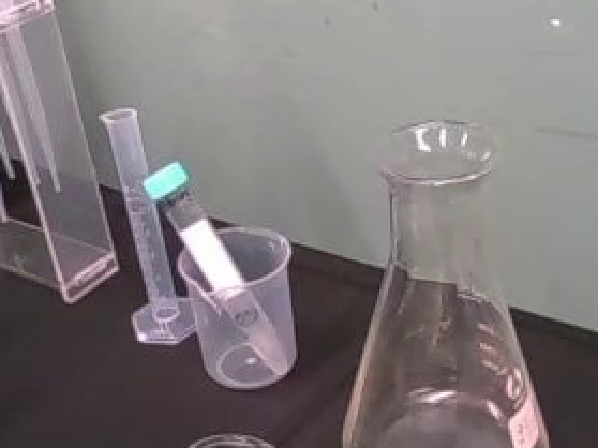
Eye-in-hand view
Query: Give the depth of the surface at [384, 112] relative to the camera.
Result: Roughly 817 mm from the viewpoint.
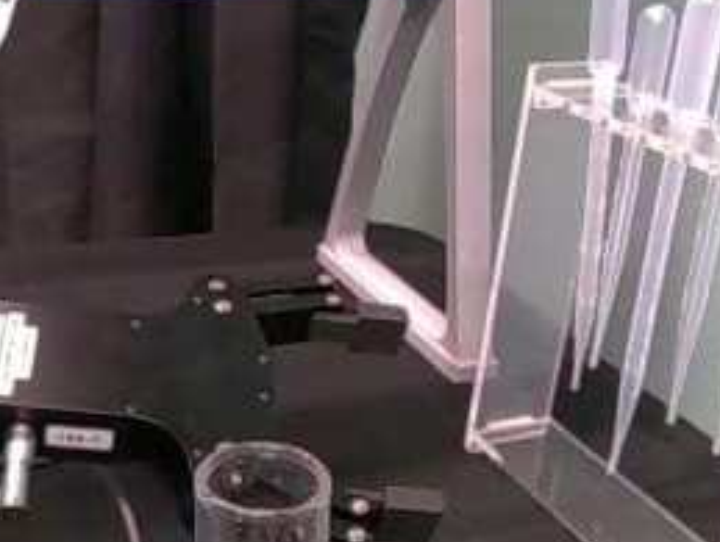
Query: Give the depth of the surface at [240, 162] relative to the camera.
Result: Roughly 934 mm from the viewpoint.
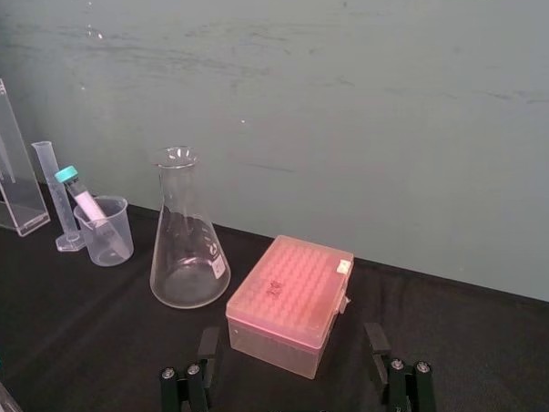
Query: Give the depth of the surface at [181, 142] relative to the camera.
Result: Roughly 796 mm from the viewpoint.
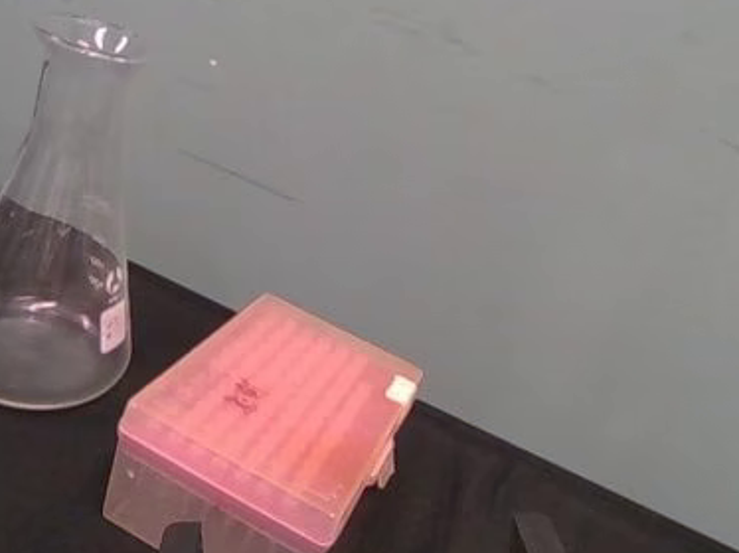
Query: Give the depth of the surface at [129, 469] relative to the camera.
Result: Roughly 268 mm from the viewpoint.
